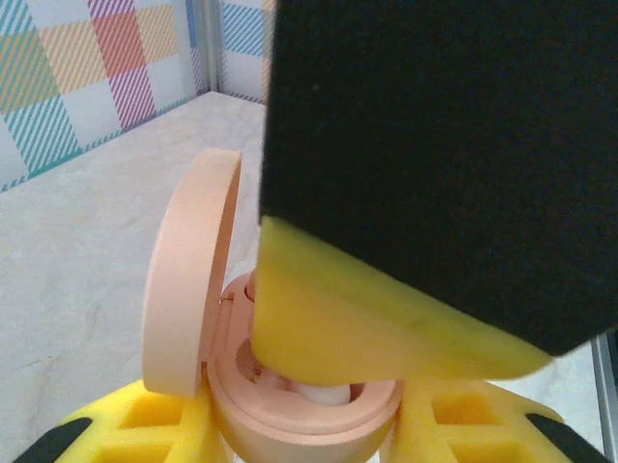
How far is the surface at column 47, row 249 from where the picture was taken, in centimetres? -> The camera is 42.4 cm from the surface at column 47, row 249.
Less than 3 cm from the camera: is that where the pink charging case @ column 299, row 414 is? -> no
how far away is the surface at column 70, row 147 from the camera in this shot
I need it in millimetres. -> 595 mm from the camera.
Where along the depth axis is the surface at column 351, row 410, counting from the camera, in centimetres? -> 6.1 cm, roughly.
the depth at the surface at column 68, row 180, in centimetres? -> I'd say 52.7 cm.
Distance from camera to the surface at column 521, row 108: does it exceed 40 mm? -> no
